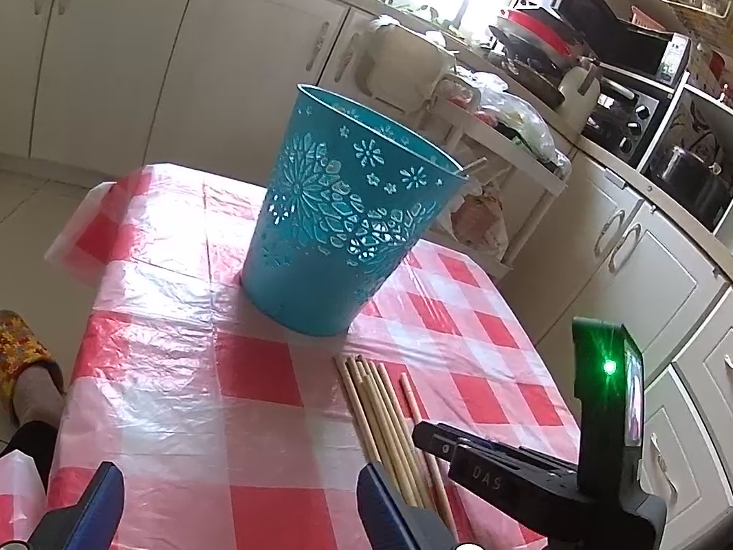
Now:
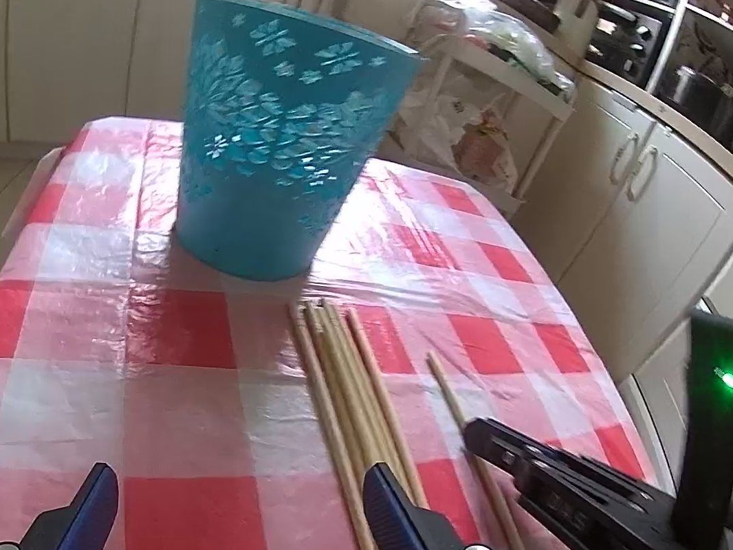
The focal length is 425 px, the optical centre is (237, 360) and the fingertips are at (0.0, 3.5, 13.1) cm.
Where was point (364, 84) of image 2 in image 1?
[425, 198]
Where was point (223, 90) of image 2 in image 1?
[318, 184]
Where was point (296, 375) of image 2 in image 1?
[345, 414]
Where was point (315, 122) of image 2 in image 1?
[385, 222]
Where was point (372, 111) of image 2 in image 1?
[425, 216]
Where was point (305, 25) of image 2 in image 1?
[394, 147]
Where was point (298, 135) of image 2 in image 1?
[370, 229]
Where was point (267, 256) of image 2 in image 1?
[323, 317]
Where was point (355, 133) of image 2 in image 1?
[410, 232]
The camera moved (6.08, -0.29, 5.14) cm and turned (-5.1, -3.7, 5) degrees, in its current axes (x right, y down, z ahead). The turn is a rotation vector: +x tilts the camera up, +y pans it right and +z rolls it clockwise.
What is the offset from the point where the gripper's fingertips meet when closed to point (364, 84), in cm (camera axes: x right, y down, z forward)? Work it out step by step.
In image 1: (425, 198)
Lens distortion: too large to triangulate
Estimated depth ≈ 15.6 cm
Right of the camera ≈ 5.7 cm
Down from the camera ≈ -12.4 cm
From the fingertips = (right, down, depth) − fingertips = (5.7, -12.4, 15.6) − (0.0, 3.5, 13.1) = (5.7, -15.9, 2.5) cm
Would closing now pinch that exact spot? no
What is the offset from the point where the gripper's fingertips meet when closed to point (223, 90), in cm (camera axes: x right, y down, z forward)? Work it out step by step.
In image 1: (318, 184)
Lens distortion: too large to triangulate
Estimated depth ≈ 17.4 cm
Right of the camera ≈ -0.7 cm
Down from the camera ≈ -12.9 cm
From the fingertips = (right, down, depth) − fingertips = (-0.7, -12.9, 17.4) − (0.0, 3.5, 13.1) = (-0.7, -16.4, 4.3) cm
Would closing now pinch that exact spot? no
